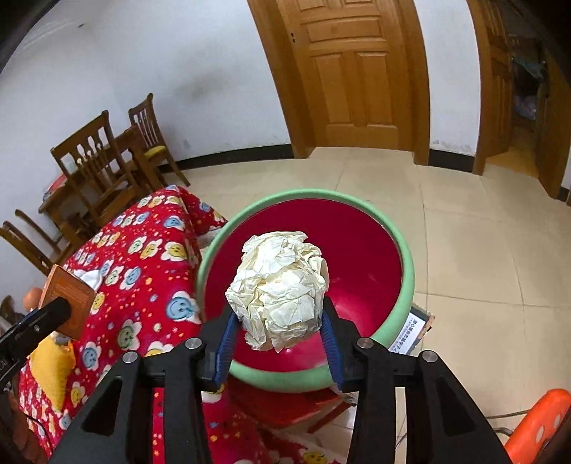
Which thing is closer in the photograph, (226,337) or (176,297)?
(226,337)

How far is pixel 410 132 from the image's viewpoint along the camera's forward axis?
123.1cm

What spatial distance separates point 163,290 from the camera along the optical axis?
198mm

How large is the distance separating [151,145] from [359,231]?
194.4 cm

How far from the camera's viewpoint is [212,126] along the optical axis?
1.648 metres

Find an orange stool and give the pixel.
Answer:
(539, 425)

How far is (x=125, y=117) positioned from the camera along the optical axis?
184.6 centimetres

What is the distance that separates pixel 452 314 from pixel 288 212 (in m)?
0.697

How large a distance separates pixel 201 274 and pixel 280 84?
4.751ft

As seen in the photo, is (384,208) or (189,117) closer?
(384,208)

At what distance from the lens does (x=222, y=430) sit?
0.101 m

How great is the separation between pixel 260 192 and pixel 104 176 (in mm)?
1010

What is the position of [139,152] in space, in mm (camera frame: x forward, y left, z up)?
(1192, 969, 632)

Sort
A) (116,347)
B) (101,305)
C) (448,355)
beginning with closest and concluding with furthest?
(116,347) → (101,305) → (448,355)

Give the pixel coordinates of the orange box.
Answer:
[68, 296]

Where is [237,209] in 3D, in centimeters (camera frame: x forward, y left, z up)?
(132.2, 26.4, 21.2)

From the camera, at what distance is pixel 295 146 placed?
5.010ft

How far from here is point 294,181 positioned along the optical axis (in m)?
1.381

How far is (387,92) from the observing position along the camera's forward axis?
110.0 centimetres

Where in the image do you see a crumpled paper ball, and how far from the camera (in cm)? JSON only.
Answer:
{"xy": [280, 289], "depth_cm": 9.4}
